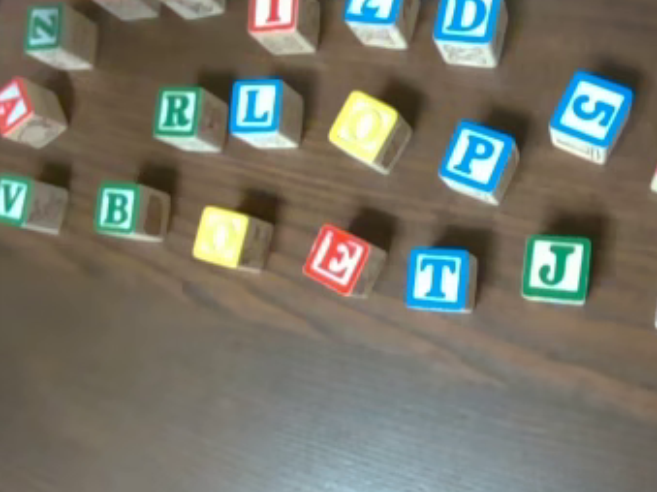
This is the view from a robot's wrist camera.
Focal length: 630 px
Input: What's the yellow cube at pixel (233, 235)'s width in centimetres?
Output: 4.0 centimetres.
